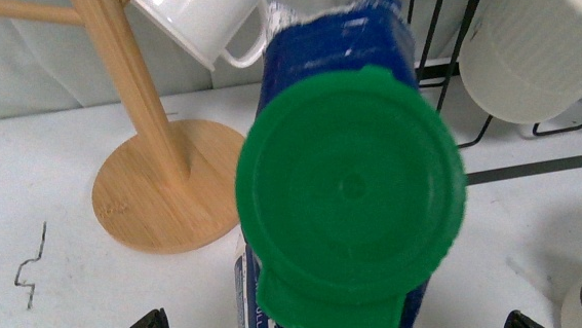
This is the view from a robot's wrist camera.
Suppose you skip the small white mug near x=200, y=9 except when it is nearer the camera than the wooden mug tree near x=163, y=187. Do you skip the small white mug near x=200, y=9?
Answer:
no
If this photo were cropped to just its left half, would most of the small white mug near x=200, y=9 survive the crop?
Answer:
yes
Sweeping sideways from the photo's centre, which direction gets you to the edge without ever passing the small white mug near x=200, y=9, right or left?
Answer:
right
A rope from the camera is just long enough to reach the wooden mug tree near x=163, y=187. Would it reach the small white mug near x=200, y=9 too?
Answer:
yes
